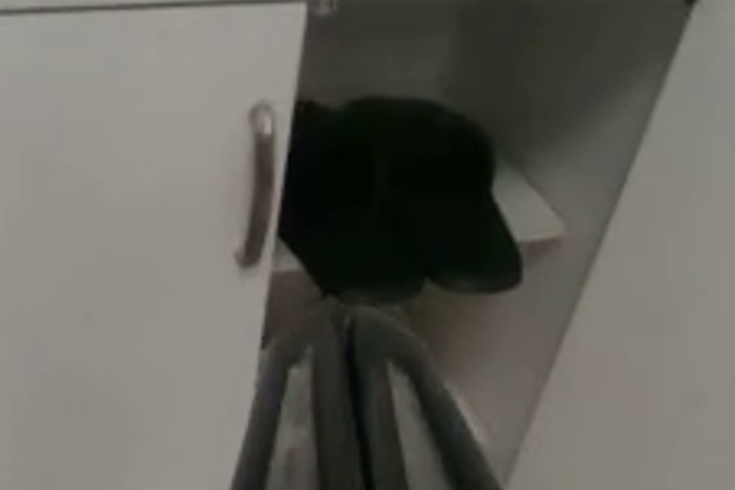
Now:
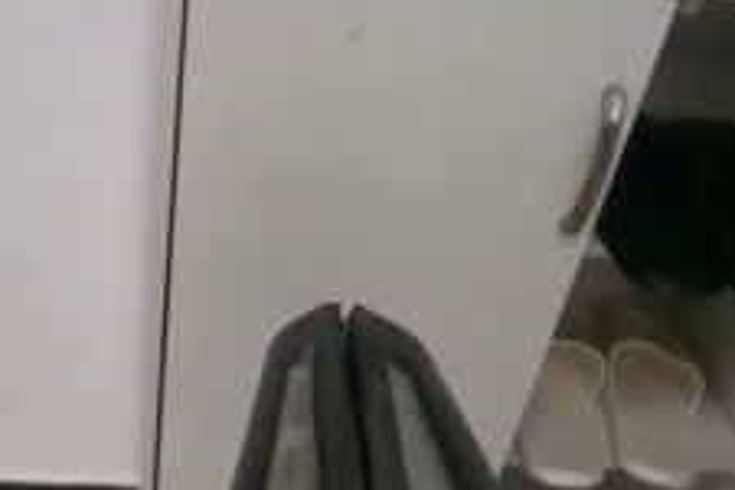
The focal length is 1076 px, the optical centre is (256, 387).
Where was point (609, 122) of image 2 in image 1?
[262, 141]
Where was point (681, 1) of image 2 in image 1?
[310, 4]
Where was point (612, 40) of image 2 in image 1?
[245, 55]
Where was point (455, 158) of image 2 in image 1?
[101, 208]
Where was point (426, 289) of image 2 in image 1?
[106, 349]
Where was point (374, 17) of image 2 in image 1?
out of view
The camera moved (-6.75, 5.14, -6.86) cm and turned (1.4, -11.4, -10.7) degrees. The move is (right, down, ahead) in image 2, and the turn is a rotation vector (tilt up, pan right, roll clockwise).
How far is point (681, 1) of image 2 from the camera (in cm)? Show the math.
In image 1: (310, 4)
Lens distortion: small
Corrected for the turn = (310, 4) rotated by (-1.4, 11.4, 10.7) degrees = (598, 57)
Disparity in x = 598 - 681 = -83 px
Pixels from centre = 598 - 256 = 342 px
Depth = (focal length * move right - pixels from centre * move ahead) / disparity = (1076 * (-6.75) - 342 * (-6.86)) / (-83) = (-7263 - (-2346.12)) / (-83) = -4916.88 / (-83) = 59.2 cm
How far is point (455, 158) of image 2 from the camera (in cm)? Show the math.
In image 1: (101, 208)
Lens distortion: small
Corrected for the turn = (101, 208) rotated by (-1.4, 11.4, 10.7) degrees = (348, 230)
Disparity in x = 348 - 455 = -107 px
Pixels from centre = 348 - 256 = 92 px
Depth = (focal length * move right - pixels from centre * move ahead) / disparity = (1076 * (-6.75) - 92 * (-6.86)) / (-107) = (-7263 - (-631.12)) / (-107) = -6631.88 / (-107) = 62.0 cm
